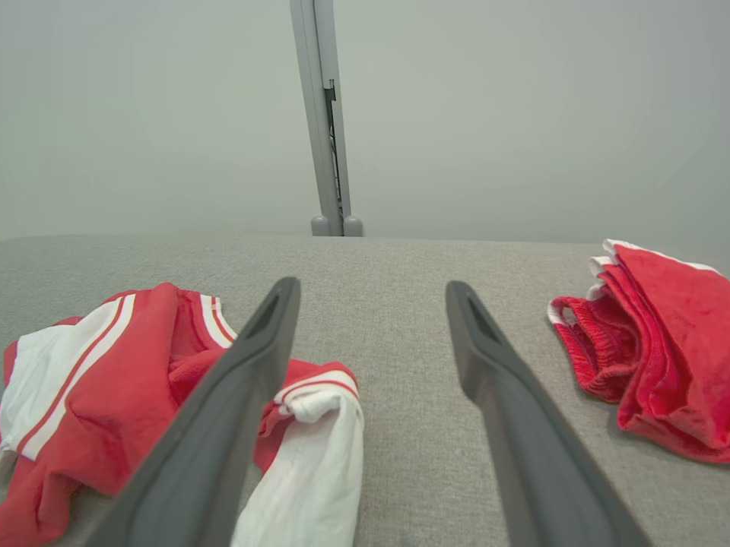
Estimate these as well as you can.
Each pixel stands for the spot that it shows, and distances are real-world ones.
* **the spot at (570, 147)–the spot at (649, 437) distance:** 530 millimetres
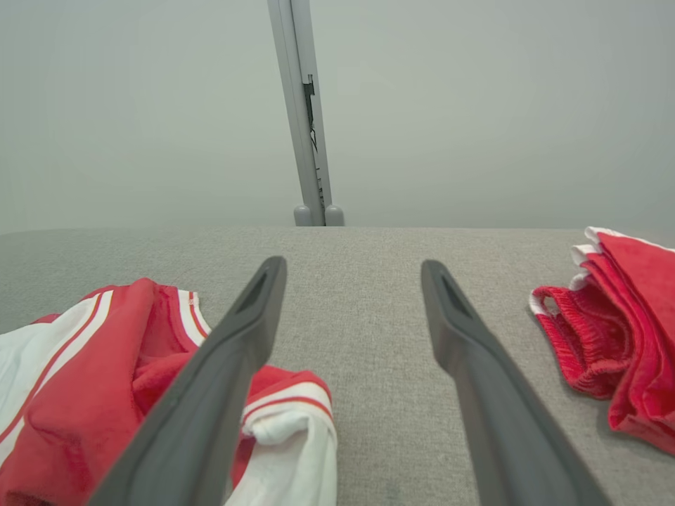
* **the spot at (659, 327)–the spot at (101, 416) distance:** 296 millimetres
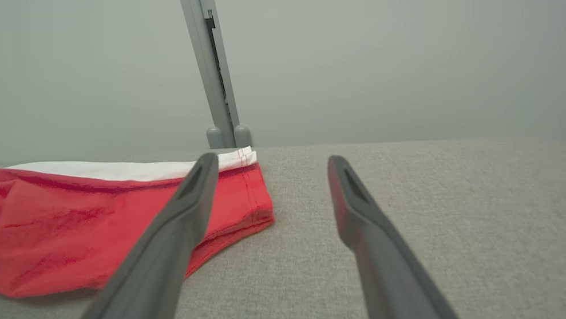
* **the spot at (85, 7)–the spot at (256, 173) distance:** 556 millimetres
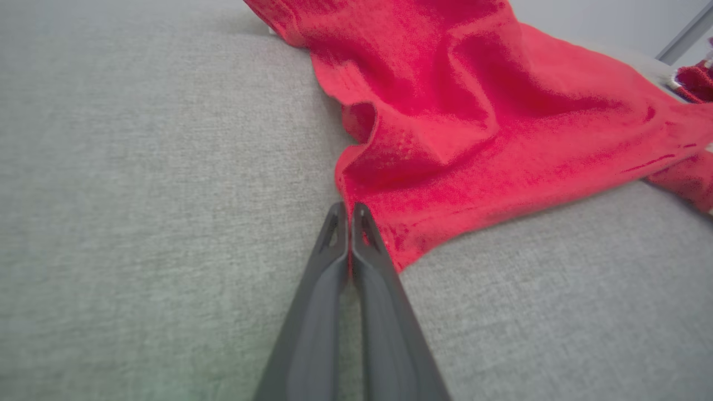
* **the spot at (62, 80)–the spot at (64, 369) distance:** 145 millimetres
